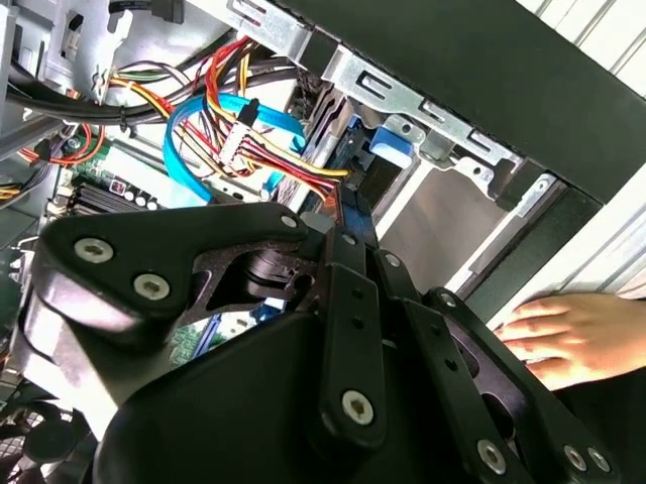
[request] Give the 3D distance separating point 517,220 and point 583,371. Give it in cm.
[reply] roughly 31.5 cm
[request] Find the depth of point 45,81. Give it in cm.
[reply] roughly 23.4 cm
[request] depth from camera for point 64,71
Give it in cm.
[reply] roughly 22.9 cm
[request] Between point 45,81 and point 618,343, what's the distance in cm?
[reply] roughly 51.9 cm
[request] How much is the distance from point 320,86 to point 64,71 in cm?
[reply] roughly 15.3 cm
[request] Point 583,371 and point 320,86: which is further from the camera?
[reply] point 583,371
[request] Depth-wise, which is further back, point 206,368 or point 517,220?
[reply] point 517,220
